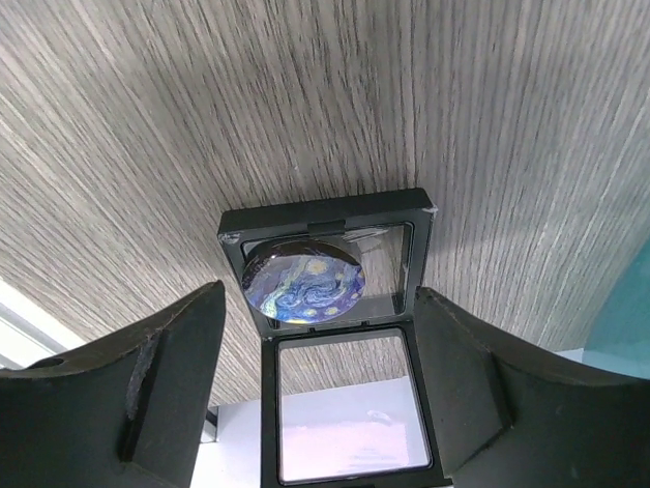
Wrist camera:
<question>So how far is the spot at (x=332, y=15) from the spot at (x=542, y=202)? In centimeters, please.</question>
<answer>approximately 10 centimeters</answer>
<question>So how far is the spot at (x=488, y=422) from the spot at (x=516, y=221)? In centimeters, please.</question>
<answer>approximately 9 centimeters</answer>
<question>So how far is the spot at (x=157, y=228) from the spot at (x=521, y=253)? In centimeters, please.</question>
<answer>approximately 14 centimeters</answer>
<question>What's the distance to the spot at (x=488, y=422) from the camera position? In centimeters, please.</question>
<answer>approximately 8 centimeters</answer>
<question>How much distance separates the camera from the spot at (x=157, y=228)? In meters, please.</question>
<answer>approximately 0.14 meters</answer>
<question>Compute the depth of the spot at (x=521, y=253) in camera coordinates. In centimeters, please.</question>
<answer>approximately 17 centimeters</answer>
